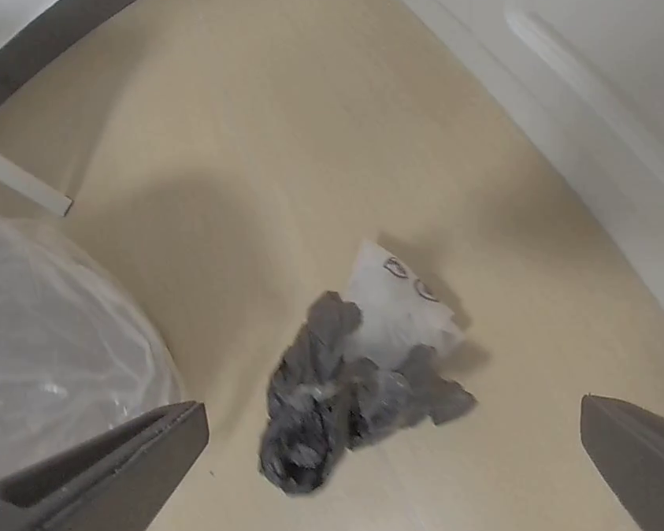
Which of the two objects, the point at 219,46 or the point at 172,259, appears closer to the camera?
the point at 172,259

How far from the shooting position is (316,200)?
16.06 inches

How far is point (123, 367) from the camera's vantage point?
0.845 ft

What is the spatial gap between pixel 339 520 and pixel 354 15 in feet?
1.849

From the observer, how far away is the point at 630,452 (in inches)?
2.72

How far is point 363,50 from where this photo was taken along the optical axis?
0.452m

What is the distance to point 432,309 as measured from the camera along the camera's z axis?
1.052ft

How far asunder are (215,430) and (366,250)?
218 millimetres

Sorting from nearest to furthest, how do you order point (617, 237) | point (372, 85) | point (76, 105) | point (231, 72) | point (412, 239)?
1. point (617, 237)
2. point (412, 239)
3. point (372, 85)
4. point (231, 72)
5. point (76, 105)

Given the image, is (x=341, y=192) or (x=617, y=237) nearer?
(x=617, y=237)

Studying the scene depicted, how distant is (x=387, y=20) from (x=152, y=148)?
0.351 metres

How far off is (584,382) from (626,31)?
259mm

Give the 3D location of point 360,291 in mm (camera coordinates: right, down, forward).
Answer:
(22, 20, 317)

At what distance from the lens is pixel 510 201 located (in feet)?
1.134

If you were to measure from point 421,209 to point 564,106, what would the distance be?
164 mm

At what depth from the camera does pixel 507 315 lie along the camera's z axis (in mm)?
320

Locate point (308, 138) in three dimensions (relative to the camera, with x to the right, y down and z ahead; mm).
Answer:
(-28, -139, 435)

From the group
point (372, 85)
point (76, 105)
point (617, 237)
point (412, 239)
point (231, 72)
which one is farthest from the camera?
point (76, 105)

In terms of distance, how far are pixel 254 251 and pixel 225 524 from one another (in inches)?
10.16

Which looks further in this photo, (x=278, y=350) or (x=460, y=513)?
(x=278, y=350)

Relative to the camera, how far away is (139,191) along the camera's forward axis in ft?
1.611

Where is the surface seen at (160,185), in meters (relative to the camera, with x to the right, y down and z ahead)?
(-0.214, -0.093, 0.483)

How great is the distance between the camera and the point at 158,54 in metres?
0.577
